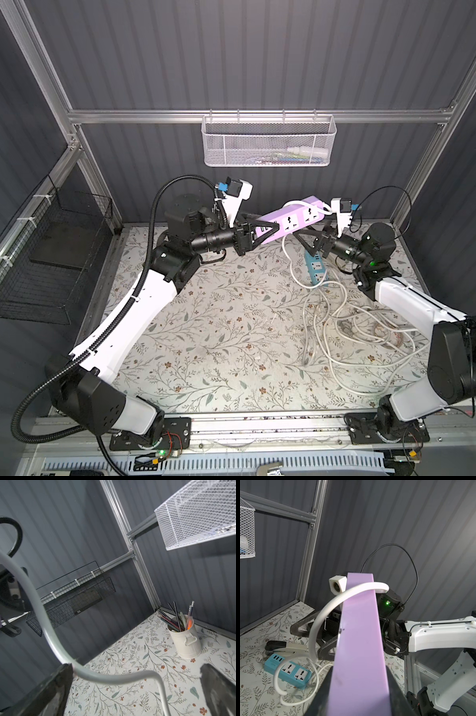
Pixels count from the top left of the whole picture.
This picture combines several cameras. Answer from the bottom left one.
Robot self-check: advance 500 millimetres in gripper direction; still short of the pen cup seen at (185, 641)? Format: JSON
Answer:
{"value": false}
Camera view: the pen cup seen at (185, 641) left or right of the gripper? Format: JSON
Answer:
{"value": "right"}
